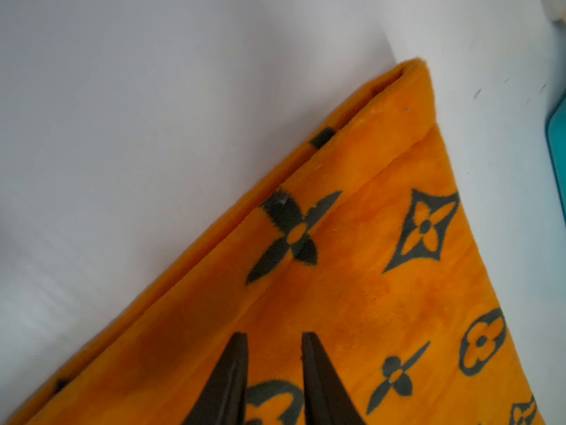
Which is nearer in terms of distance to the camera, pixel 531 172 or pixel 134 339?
pixel 134 339

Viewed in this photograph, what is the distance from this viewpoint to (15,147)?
0.086m

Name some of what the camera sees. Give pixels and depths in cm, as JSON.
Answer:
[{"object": "plush fabric", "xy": [365, 295], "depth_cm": 14.1}]

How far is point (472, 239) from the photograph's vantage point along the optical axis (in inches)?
7.15

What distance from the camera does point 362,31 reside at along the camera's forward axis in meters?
0.136

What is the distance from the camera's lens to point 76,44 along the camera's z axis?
0.088m

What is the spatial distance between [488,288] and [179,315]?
9.07 inches

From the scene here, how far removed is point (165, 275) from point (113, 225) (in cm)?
3.0

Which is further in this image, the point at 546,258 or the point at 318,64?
the point at 546,258

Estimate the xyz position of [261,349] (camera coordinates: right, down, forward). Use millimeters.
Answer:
(-11, 63, 118)

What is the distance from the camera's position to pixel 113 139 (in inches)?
3.80

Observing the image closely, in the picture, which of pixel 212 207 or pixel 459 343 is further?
pixel 459 343

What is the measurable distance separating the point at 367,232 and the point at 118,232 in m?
0.125

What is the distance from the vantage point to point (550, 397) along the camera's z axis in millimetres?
310

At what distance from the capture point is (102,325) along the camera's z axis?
103 millimetres

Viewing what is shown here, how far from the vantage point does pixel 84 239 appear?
0.321 ft

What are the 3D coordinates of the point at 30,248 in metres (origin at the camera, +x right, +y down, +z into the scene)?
(-0.099, 0.013, 0.091)

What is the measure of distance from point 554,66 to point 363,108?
26.5cm
